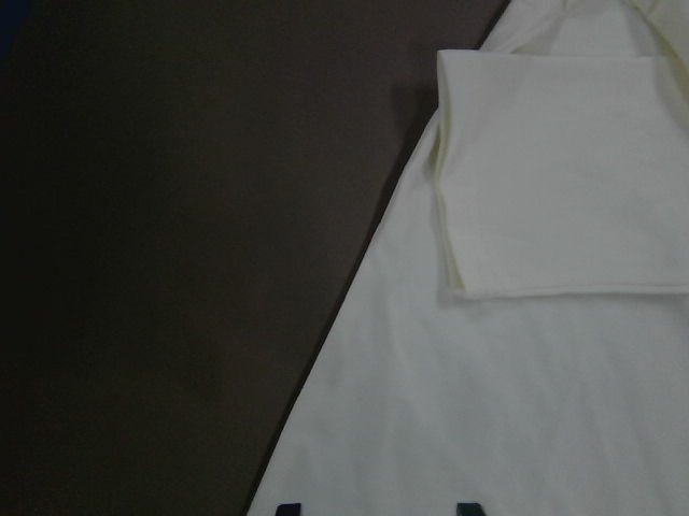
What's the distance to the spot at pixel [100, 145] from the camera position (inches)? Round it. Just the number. 8
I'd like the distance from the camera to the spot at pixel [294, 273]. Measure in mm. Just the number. 222
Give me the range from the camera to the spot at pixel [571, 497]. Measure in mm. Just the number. 244
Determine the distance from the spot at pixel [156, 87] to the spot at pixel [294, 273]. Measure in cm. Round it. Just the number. 10
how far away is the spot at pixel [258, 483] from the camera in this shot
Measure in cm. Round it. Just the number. 22
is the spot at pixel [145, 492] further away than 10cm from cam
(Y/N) Y
